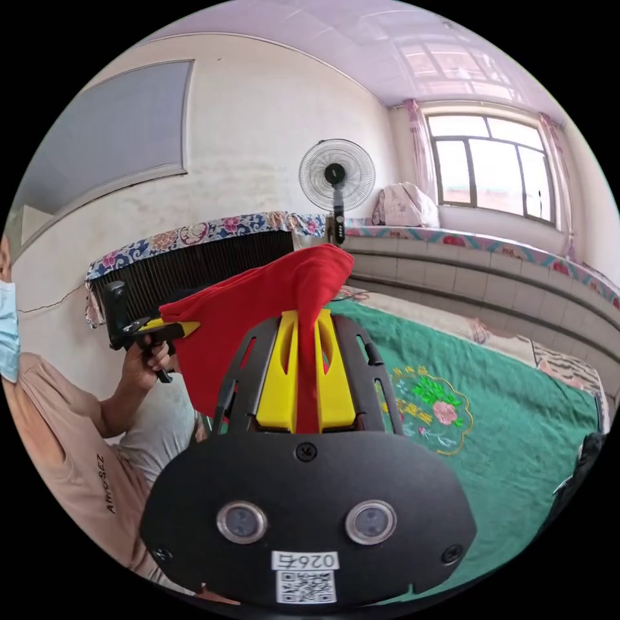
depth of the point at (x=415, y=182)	329 cm
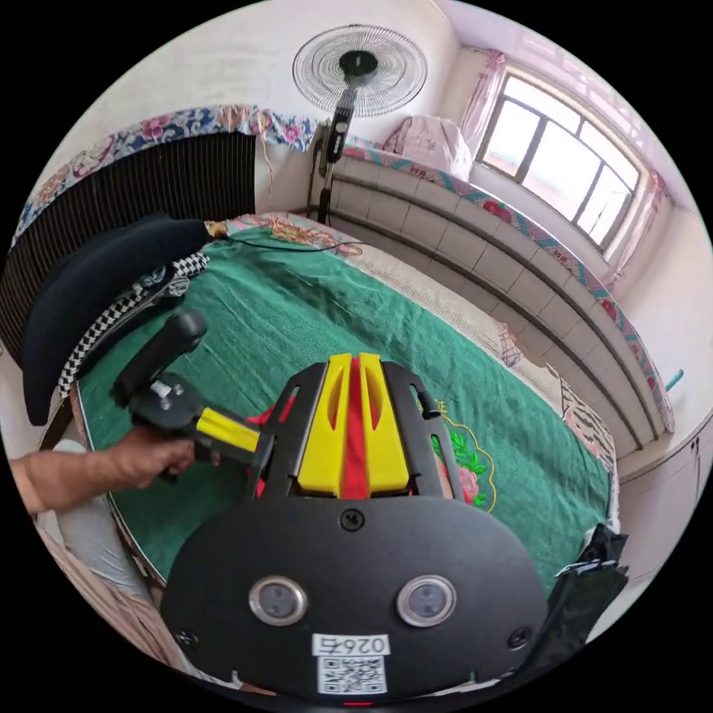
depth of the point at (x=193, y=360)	47 cm
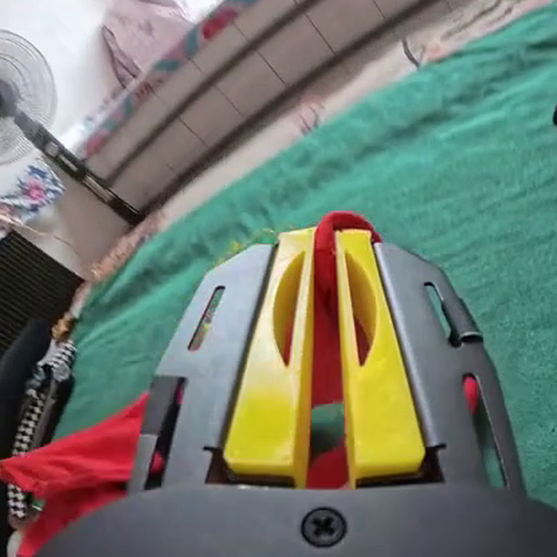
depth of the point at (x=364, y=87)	104 cm
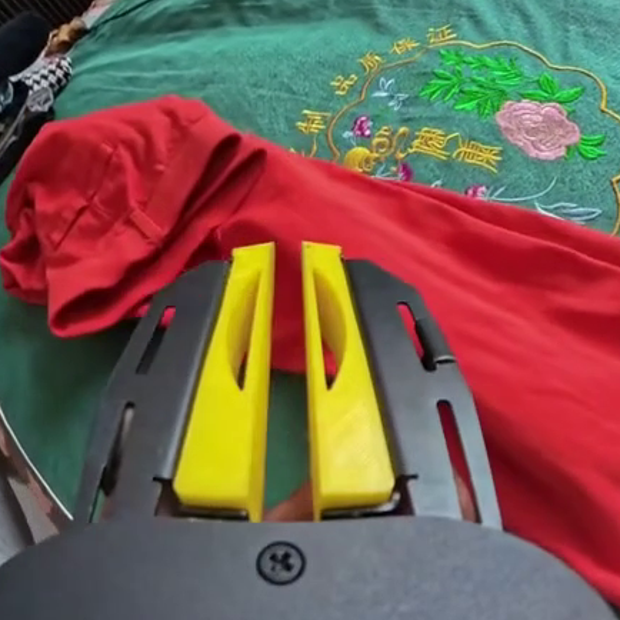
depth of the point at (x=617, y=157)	33 cm
